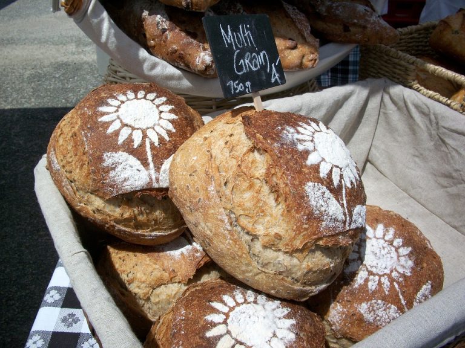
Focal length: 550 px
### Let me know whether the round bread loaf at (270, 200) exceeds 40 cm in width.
no

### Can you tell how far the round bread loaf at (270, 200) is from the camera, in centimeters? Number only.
51.8

